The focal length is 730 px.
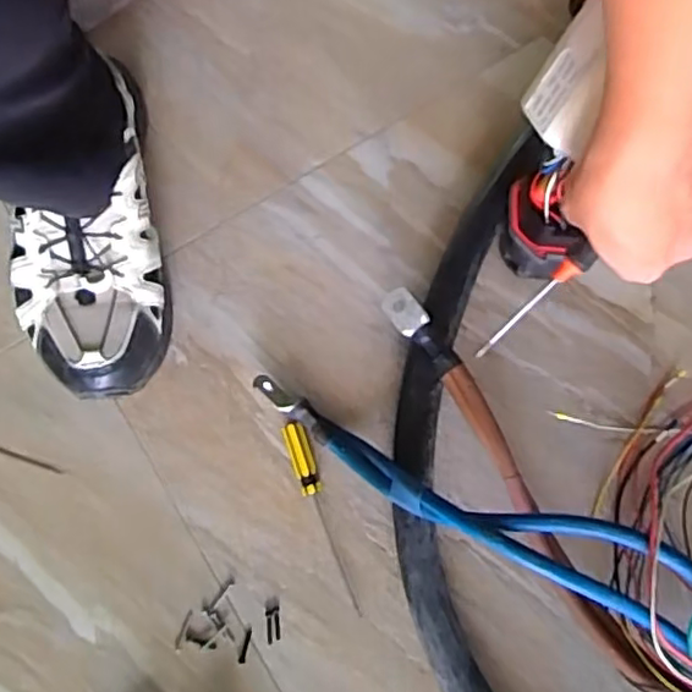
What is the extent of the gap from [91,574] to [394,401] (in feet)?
0.829

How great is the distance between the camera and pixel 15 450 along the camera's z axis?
0.535 meters

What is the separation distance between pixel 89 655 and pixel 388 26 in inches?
21.64

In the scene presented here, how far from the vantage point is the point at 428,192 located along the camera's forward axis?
59.2 centimetres

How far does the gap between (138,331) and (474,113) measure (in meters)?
0.322

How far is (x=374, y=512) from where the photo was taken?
539 millimetres

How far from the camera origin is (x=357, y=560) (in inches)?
20.85

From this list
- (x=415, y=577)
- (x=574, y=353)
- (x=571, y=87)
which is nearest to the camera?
(x=571, y=87)

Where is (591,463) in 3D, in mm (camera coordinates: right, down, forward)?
(180, 87, 540)

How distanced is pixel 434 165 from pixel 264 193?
140 mm

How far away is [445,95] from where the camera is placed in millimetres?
607

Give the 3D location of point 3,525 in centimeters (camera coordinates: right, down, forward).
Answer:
(-25.1, 13.1, 53.8)

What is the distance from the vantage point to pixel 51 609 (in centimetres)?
52.7

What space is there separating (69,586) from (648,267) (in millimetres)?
445

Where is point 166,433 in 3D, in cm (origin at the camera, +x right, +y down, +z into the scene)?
(-13.6, 6.6, 55.6)

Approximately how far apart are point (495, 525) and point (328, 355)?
0.602 feet

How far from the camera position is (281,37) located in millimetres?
628

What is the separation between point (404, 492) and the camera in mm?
492

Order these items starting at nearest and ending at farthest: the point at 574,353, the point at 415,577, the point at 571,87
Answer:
the point at 571,87
the point at 415,577
the point at 574,353

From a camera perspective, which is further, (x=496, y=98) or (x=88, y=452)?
(x=496, y=98)

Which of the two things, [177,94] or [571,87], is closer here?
[571,87]

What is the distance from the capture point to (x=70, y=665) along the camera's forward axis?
51.7 cm

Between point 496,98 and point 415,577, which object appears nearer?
point 415,577
